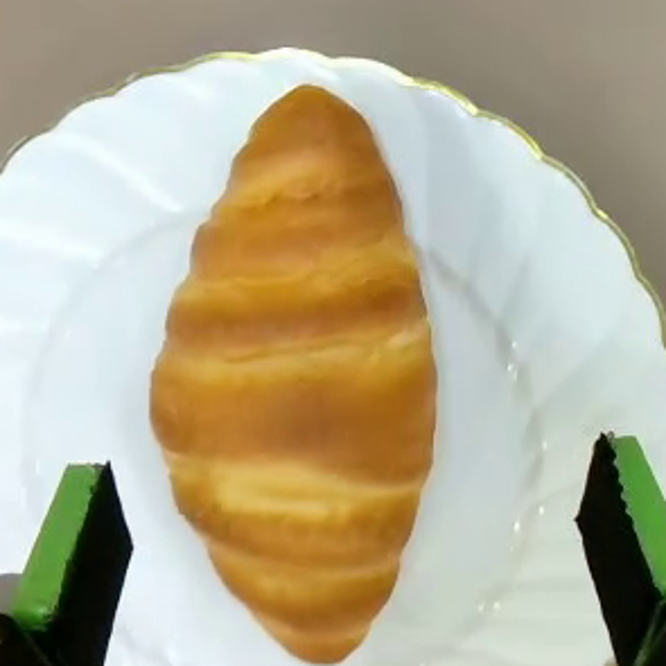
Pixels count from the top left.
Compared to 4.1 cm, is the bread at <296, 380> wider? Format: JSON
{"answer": true}
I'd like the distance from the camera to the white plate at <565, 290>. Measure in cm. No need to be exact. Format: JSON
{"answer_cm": 20}
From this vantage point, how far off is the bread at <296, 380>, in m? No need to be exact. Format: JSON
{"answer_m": 0.17}
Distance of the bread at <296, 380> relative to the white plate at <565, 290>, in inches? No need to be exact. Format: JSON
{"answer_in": 3}
